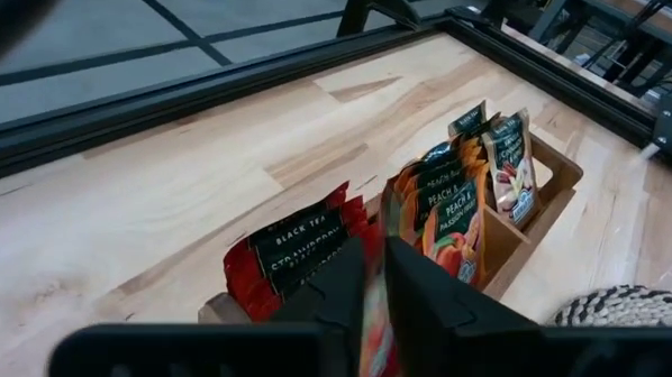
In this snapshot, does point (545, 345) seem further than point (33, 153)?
No

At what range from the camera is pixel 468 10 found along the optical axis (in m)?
0.568

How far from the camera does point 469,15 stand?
558mm

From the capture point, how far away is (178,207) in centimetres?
21.5

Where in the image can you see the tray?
(530, 215)

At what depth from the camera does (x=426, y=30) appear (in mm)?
498

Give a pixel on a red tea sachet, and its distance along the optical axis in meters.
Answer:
(378, 330), 0.132 meters

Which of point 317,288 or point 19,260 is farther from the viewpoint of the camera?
point 19,260

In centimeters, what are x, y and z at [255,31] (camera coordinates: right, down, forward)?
(-45.5, -88.8, 207.6)

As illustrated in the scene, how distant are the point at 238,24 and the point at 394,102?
2.044 meters

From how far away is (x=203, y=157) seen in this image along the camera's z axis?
0.247m

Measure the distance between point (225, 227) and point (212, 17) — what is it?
7.270 ft

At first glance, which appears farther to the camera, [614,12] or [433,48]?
[614,12]

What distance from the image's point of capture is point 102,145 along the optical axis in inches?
9.06

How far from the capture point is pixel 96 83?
4.821ft

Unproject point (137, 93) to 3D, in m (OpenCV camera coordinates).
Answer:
(-0.133, -0.064, 0.247)

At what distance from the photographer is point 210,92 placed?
0.907 feet

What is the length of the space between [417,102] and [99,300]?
318 mm

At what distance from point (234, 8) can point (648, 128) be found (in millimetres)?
2295
